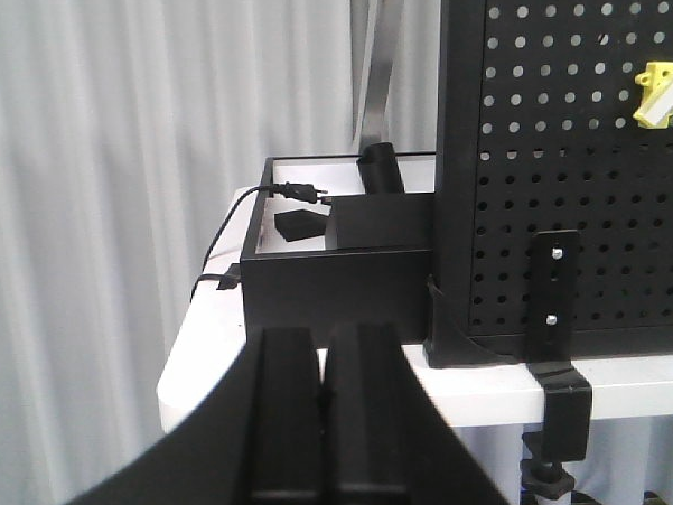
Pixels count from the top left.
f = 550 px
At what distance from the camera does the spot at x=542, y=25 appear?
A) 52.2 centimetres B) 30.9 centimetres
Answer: B)
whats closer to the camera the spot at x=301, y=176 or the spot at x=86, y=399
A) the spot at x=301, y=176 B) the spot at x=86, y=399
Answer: A)
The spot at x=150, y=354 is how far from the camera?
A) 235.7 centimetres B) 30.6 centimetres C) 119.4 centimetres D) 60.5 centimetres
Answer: C)
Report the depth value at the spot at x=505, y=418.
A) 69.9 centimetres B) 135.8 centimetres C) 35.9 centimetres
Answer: C)
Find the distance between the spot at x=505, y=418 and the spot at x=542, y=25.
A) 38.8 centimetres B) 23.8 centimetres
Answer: B)
